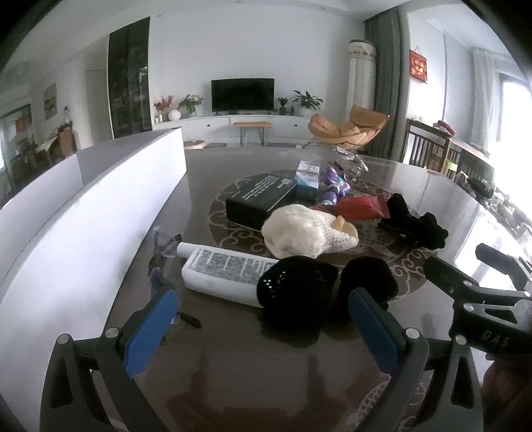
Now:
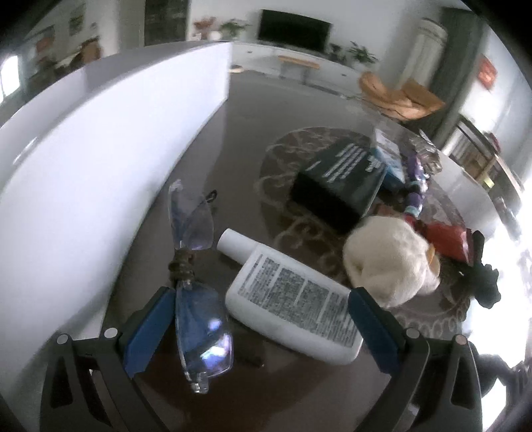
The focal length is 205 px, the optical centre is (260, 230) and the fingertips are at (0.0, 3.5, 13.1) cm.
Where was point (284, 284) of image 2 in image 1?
[215, 260]
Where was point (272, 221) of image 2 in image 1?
[217, 235]
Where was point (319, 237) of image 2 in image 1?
[250, 236]
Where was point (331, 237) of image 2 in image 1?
[258, 234]
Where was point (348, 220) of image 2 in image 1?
[261, 217]
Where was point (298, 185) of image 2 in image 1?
[228, 209]
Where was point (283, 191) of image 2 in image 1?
[225, 217]
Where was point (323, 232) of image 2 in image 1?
[253, 232]
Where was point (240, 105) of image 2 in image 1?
[194, 174]
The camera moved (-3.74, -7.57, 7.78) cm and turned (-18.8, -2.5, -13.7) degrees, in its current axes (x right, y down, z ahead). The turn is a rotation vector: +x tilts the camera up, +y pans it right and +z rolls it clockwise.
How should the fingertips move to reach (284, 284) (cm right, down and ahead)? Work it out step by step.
Match in image 1: (215, 260)
Lens distortion: small
Without the rotation = (215, 260) rotated by (18.8, 2.5, 13.7) degrees = (226, 182)
Shift in y = 182 - 284 = -102 px
Pixels from centre = 182 - 230 = -48 px
Depth = (focal length × move down - pixels from centre × move ahead) / shift = (205 × (-7.57) - (-48) × 7.78) / (-102) = (-1551.85 - (-373.44)) / (-102) = -1178.41 / (-102) = 11.6 cm
Right of the camera ≈ 1.4 cm
Down from the camera ≈ 3.2 cm
Offset = (right, down, depth) - fingertips = (1.4, 3.2, 11.6) - (0.0, 3.5, 13.1) = (1.4, -0.3, -1.5) cm
Would closing now pinch that exact spot? yes
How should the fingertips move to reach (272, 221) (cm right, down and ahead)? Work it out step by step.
Match in image 1: (217, 235)
Lens distortion: small
Without the rotation = (217, 235) rotated by (18.8, 2.5, 13.7) degrees = (233, 157)
Shift in y = 157 - 221 = -64 px
Pixels from centre = 157 - 230 = -73 px
Depth = (focal length × move down - pixels from centre × move ahead) / shift = (205 × (-7.57) - (-73) × 7.78) / (-64) = (-1551.85 - (-567.94)) / (-64) = -983.91 / (-64) = 15.4 cm
Right of the camera = (x - centre x) × depth / focal length = (272 - 260) × 15.4 / 205 = 0.9 cm
Down from the camera = (y - centre y) × depth / focal length = (221 - 230) × 15.4 / 205 = -0.7 cm
Offset = (right, down, depth) - fingertips = (0.9, -0.7, 15.4) - (0.0, 3.5, 13.1) = (0.9, -4.2, 2.3) cm
Would closing now pinch that exact spot? no
